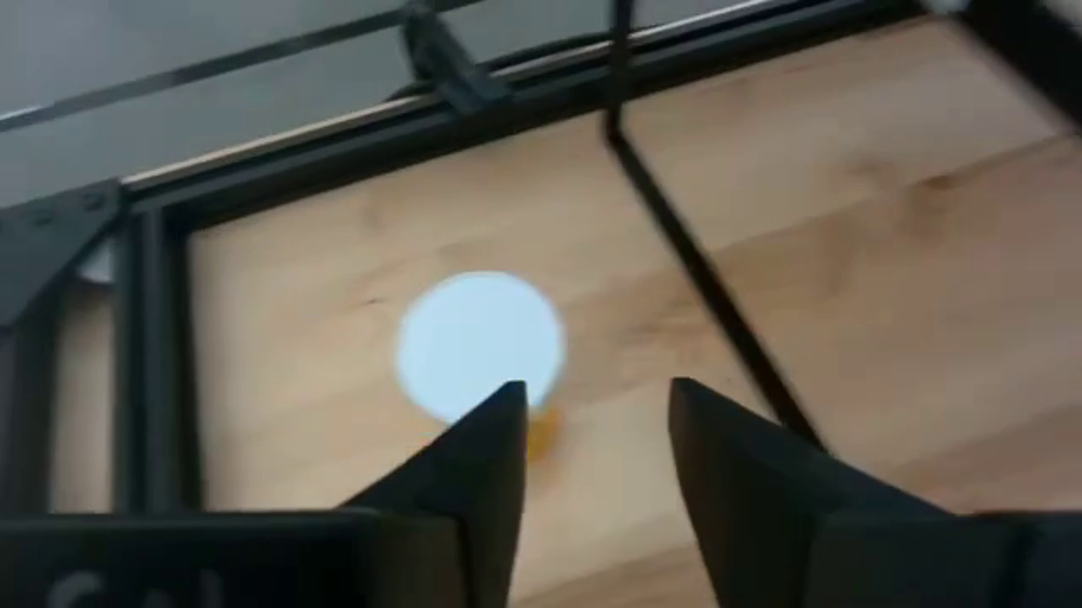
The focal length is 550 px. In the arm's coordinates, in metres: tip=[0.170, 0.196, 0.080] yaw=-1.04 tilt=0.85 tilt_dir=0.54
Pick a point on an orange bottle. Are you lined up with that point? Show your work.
Orange bottle: at (482, 345)
Going straight down, the gripper lands at: (580, 492)
Error right in the picture ≈ -0.029 m
Error up in the picture ≈ 0.028 m
Picture right, in the arm's axes = (cos(yaw), sin(yaw)) = (cos(-1.04), sin(-1.04)) = (0.506, -0.862)
Picture up, in the arm's axes = (-sin(yaw), cos(yaw)) = (0.862, 0.506)
Move = error right · picture right + error up · picture up = -0.029 · (0.506, -0.862) + 0.028 · (0.862, 0.506) = (0.009, 0.039) m
New position = tip + move = (0.170, 0.196) + (0.009, 0.039) = (0.179, 0.235) m
Length of the move = √(0.009² + 0.039²) = 0.040 m
Lined up (within 0.02 m)? 0.040 ≥ 0.02, so no
